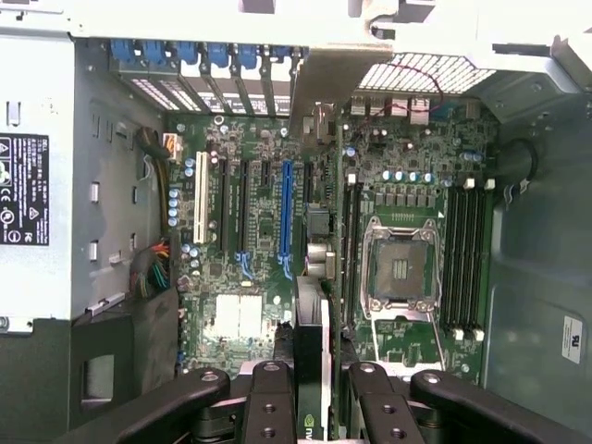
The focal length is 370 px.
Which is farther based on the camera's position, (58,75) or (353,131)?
(353,131)

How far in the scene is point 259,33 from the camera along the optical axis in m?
0.20

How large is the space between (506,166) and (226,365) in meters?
0.34

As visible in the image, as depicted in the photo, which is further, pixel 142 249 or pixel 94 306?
pixel 142 249

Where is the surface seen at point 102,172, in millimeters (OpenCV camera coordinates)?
(-131, -37, 246)

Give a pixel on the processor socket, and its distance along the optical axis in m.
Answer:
(400,267), 0.362 m

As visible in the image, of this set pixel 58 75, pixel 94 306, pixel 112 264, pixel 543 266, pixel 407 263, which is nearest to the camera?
pixel 58 75

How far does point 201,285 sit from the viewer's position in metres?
0.36

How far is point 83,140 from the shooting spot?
22.1 cm

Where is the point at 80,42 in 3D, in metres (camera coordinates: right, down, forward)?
(-0.127, -0.109, 0.213)

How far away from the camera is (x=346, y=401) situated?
0.340ft

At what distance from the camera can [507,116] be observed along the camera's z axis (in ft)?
0.98

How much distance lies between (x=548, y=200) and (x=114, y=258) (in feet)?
1.11

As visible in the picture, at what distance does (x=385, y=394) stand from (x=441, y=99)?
0.31 m

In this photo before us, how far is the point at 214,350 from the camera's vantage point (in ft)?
1.20

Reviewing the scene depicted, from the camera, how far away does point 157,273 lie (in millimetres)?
323

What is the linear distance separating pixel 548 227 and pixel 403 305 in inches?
5.61

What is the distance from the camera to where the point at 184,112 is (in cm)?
34.9
